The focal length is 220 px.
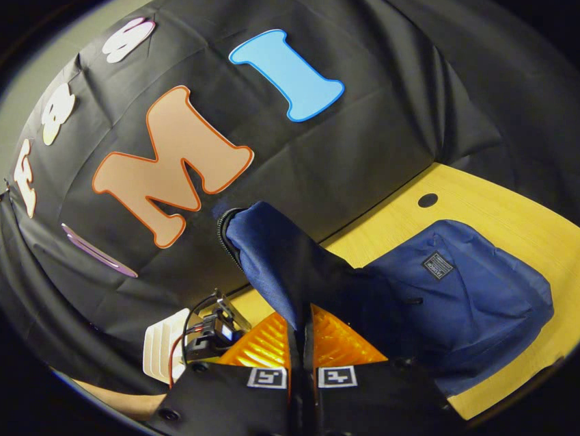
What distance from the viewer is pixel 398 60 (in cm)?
38.1

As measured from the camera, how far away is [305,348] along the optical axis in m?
0.090

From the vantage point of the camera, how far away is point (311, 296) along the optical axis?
0.152 meters

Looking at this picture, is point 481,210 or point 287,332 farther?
point 481,210

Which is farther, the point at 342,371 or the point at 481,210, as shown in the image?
the point at 481,210

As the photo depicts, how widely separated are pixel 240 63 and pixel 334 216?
20.30 inches

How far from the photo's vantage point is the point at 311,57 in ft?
1.305

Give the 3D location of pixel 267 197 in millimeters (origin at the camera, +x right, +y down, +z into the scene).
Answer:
(-55, -56, 523)

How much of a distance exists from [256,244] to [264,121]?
416 mm

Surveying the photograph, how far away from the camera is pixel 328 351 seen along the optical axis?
3.35 inches

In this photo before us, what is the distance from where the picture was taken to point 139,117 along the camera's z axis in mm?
401

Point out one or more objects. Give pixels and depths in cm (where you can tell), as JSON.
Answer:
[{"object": "bench", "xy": [522, 213]}, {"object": "dark blue schoolbag", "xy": [467, 302]}, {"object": "booth wall", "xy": [343, 153], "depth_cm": 50.4}]

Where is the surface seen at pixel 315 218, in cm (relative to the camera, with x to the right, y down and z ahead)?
(6.6, 0.2, 56.8)

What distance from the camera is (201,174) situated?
1.557 feet

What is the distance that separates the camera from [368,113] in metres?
0.461

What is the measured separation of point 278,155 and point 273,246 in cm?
38.5

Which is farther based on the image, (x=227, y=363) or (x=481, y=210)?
(x=481, y=210)

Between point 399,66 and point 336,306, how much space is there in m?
0.636
